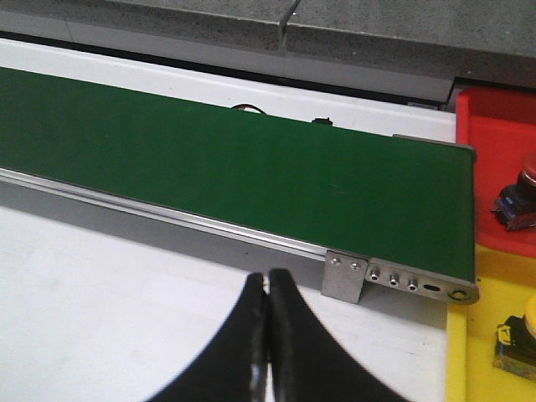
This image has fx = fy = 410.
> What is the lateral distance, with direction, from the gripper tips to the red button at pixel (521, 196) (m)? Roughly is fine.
right by 0.23 m
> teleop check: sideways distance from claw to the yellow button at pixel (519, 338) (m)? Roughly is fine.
right by 0.18 m
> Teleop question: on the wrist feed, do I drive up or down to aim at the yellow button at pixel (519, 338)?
down
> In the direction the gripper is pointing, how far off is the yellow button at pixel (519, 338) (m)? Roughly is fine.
0.15 m
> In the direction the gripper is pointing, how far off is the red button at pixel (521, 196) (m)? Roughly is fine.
0.26 m
